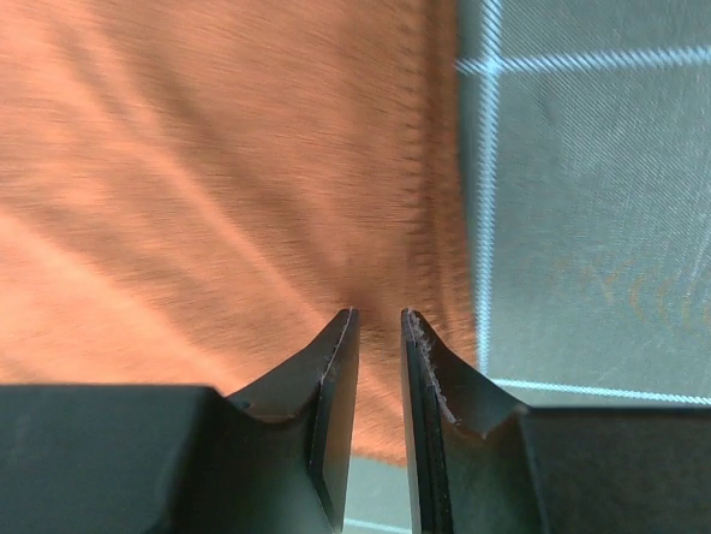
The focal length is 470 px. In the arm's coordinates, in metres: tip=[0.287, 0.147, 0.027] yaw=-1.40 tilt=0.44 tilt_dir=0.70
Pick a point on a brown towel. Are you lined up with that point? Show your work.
Brown towel: pixel (228, 152)
Spot straight below the gripper: (385, 303)
Gap right in the picture ~ -0.046 m
Gap up in the picture ~ 0.051 m
Picture right, in the arm's axes = (cos(yaw), sin(yaw)) = (cos(-1.40), sin(-1.40)) = (0.170, -0.985)
Picture up, in the arm's axes = (-sin(yaw), cos(yaw)) = (0.985, 0.170)
Move = gap right * picture right + gap up * picture up = -0.046 * (0.170, -0.985) + 0.051 * (0.985, 0.170) = (0.042, 0.054) m
Target = tip + move = (0.287, 0.147) + (0.042, 0.054) = (0.329, 0.201) m
Length of the move = sqrt(0.042**2 + 0.054**2) = 0.068 m
Lined up (within 0.02 m)? 0.068 >= 0.02, so no
